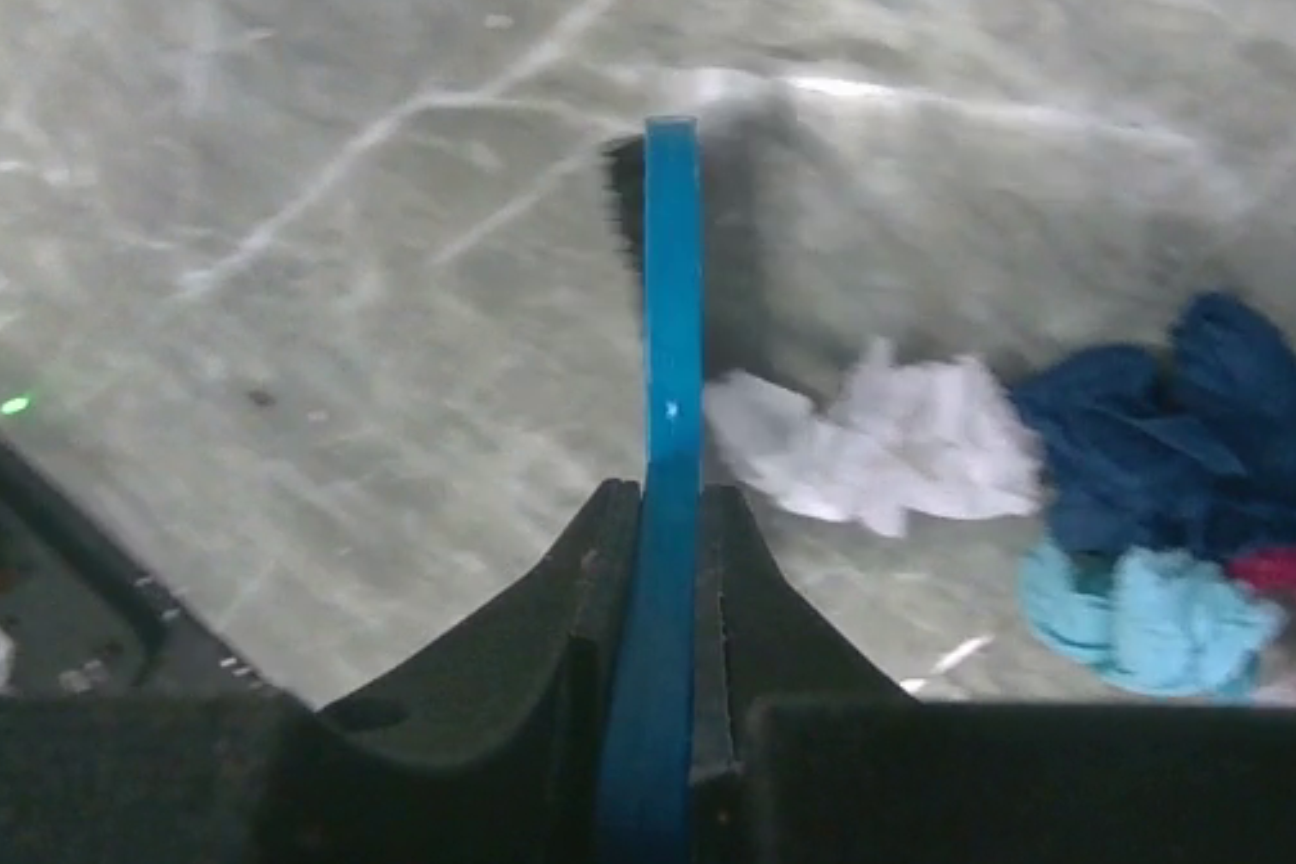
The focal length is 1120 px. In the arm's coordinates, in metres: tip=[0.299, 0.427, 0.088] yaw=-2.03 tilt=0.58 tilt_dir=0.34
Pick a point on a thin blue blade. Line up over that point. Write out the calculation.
Thin blue blade: at (644, 842)
Spot straight below the gripper: (858, 292)
Error right in the image ≈ 0.026 m, after correcting for the viewing angle (in raw pixels, the point is left of the landing spot)
Error up in the image ≈ 0.010 m, after correcting for the viewing angle (in raw pixels, the point is below the landing spot)
Image right, in the arm's axes = (cos(yaw), sin(yaw)) = (cos(-2.03), sin(-2.03)) = (-0.443, -0.896)
Image up, in the arm's axes = (-sin(yaw), cos(yaw)) = (0.896, -0.443)
Move = error right × image right + error up × image up = 0.026 × (-0.443, -0.896) + 0.010 × (0.896, -0.443) = (-0.003, -0.028) m
Goal = tip + move = (0.299, 0.427) + (-0.003, -0.028) = (0.296, 0.399) m
Distance to move = √((-0.003)² + (-0.028)²) = 0.028 m
Lined up before moving (within 0.02 m)? 0.028 ≥ 0.02, so no
